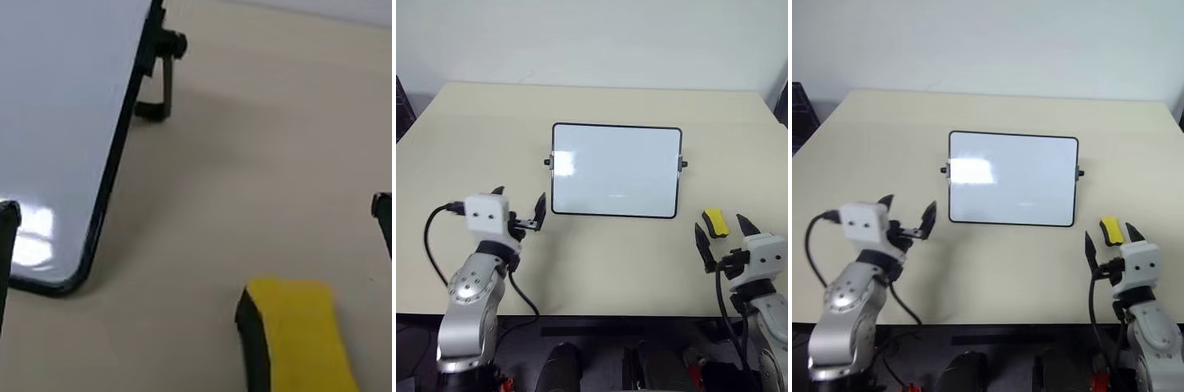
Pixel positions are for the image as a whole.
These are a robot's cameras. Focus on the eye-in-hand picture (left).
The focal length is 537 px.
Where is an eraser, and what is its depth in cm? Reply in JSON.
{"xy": [303, 387], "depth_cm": 18.5}
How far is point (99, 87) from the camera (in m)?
0.251
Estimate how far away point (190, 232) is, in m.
0.271
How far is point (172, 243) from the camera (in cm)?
26.2
